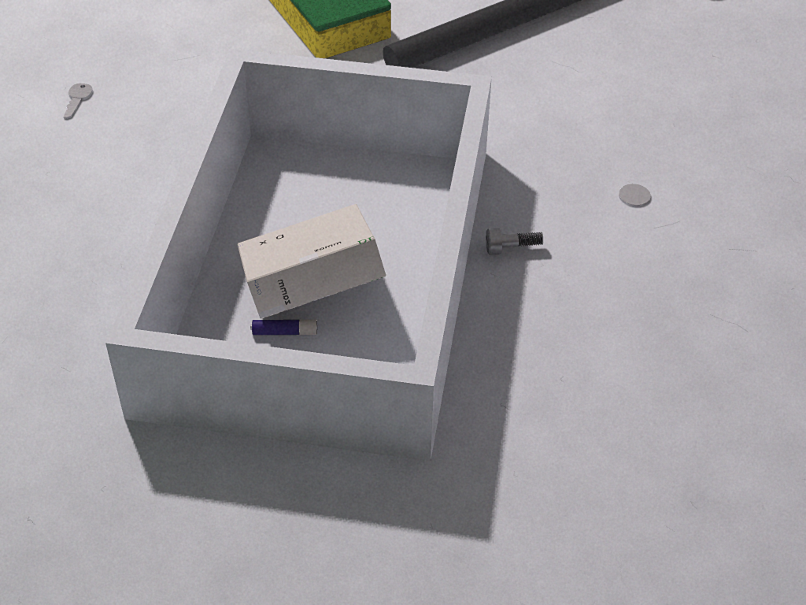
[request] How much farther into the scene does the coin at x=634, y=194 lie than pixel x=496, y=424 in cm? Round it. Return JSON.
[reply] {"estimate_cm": 15}
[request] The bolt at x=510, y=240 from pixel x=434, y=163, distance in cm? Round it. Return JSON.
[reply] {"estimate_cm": 11}
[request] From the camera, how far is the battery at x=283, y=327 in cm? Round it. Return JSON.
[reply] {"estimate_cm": 86}
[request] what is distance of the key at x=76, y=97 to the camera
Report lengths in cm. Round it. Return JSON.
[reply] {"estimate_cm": 104}
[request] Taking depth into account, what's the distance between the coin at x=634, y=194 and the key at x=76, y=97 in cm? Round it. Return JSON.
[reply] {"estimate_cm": 46}
